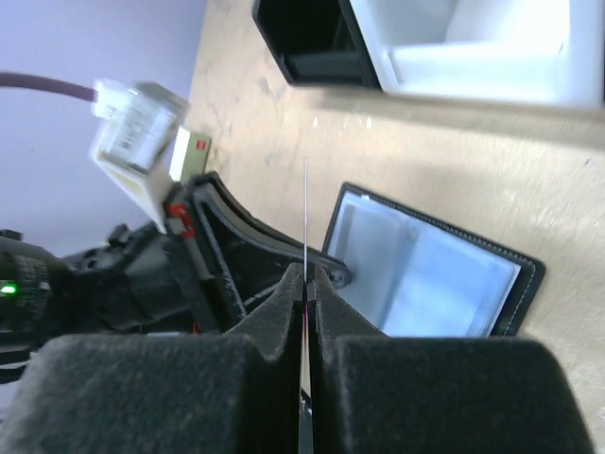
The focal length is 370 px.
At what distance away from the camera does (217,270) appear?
224mm

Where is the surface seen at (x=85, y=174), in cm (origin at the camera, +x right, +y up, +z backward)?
(-38.9, 10.0, -64.1)

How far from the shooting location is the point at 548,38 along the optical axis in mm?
146

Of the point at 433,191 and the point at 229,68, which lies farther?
the point at 229,68

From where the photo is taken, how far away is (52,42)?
56.2 cm

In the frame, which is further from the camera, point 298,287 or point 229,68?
point 229,68

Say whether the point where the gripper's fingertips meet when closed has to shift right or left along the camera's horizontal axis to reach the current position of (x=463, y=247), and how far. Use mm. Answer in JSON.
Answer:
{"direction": "right", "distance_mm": 90}

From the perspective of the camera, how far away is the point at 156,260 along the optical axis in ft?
0.714

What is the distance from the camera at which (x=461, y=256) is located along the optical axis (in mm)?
212

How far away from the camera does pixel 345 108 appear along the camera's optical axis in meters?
0.313

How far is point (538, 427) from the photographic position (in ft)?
0.097

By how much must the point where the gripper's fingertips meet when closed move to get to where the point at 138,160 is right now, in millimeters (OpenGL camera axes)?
(-85, 52, -37)

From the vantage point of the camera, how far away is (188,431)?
30 millimetres

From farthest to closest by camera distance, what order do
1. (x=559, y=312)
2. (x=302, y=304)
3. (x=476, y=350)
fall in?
(x=559, y=312) → (x=302, y=304) → (x=476, y=350)

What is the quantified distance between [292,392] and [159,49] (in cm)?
72.8

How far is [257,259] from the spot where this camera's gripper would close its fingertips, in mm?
96

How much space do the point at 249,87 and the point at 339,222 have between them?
10.31 inches

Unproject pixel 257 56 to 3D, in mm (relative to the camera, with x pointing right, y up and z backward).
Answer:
(-63, 216, -454)

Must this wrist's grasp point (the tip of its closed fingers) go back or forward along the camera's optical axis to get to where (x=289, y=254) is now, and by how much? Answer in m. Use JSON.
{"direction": "forward", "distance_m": 0.092}

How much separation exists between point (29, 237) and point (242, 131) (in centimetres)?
44.4

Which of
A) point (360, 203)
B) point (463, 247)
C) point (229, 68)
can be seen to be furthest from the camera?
point (229, 68)

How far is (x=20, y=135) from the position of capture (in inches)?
22.67

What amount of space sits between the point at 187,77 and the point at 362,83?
1.767 ft

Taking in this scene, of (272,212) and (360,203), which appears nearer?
(360,203)

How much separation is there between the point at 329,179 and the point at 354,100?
67mm

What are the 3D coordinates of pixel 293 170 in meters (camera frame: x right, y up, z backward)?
(-0.015, 0.060, -0.367)
